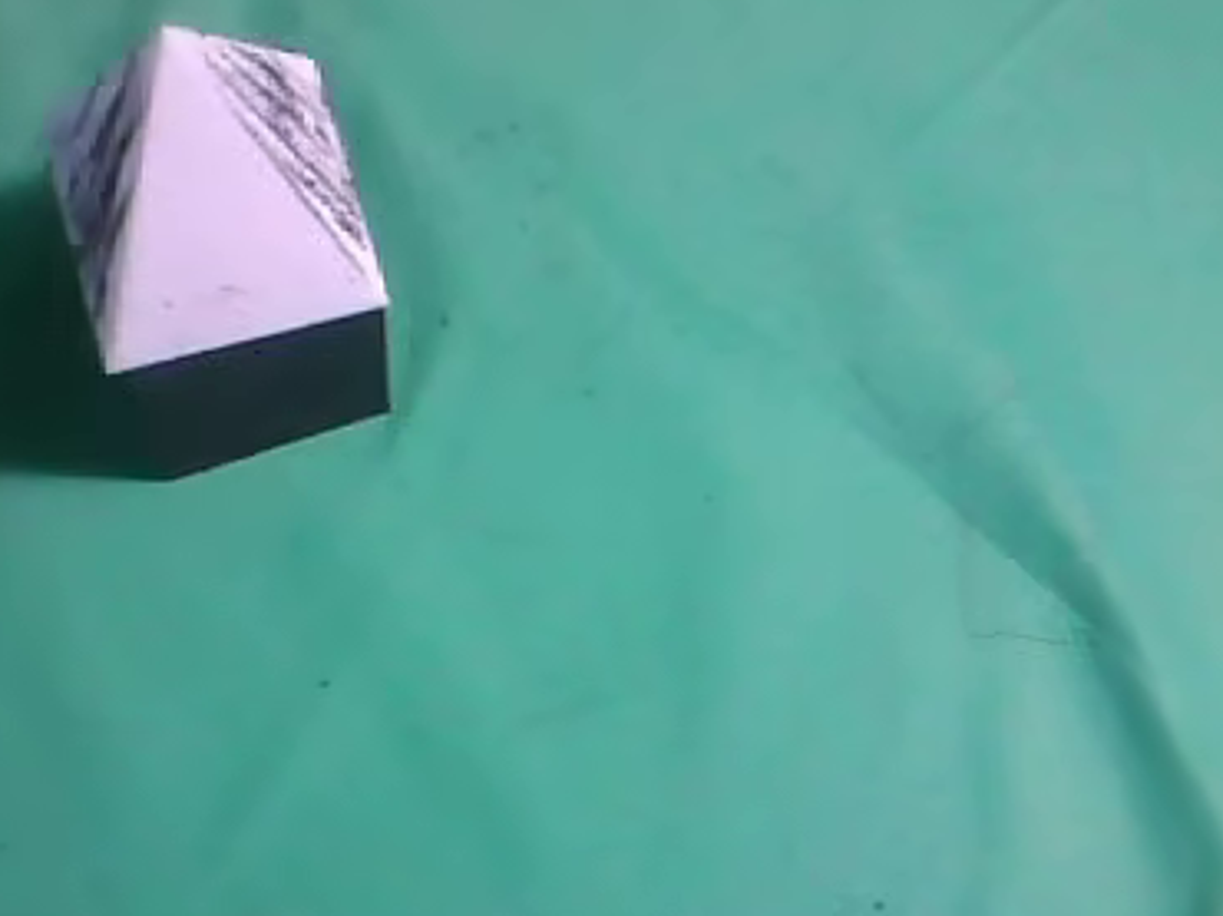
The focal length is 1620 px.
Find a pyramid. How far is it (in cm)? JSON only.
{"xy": [209, 223], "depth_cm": 31.4}
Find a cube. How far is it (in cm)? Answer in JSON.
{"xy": [252, 391], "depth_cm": 35.5}
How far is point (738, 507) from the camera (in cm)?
40.0
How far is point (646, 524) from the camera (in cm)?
39.5
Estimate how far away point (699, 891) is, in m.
0.371
